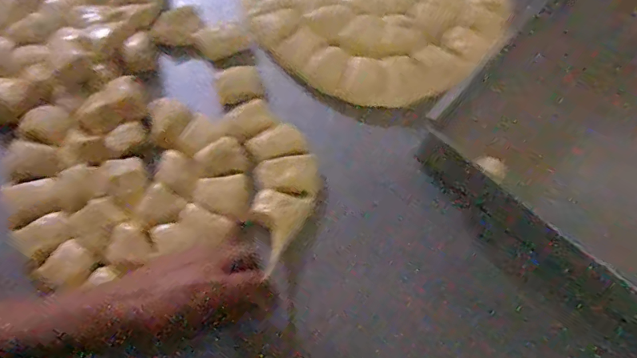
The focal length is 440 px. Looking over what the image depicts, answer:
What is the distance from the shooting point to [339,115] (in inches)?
18.19

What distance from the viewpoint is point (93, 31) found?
461mm

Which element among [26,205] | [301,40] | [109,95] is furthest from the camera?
[301,40]

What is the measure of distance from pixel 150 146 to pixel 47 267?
0.464 ft

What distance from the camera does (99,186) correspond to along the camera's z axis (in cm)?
40.7

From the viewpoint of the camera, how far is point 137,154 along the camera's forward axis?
16.61 inches

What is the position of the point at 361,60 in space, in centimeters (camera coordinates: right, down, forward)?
(4.5, -12.4, 47.5)

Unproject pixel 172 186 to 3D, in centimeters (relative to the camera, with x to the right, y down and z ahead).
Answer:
(-13.6, 0.7, 40.5)

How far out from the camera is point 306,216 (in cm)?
41.3

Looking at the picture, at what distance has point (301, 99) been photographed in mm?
467

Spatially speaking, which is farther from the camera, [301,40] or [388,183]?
[301,40]

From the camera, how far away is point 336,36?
487mm

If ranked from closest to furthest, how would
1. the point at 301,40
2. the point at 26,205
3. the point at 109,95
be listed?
the point at 26,205, the point at 109,95, the point at 301,40

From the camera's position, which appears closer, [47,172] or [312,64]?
[47,172]

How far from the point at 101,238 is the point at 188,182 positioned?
0.302 feet

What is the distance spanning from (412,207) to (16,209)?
1.213 ft

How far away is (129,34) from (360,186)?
295mm

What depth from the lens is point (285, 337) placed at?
0.360m

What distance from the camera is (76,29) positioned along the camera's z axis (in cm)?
45.9

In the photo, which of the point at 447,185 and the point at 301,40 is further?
the point at 301,40

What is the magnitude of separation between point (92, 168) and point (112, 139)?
3.4 cm

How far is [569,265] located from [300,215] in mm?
236

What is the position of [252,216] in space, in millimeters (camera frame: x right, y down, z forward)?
(-61, 35, 404)
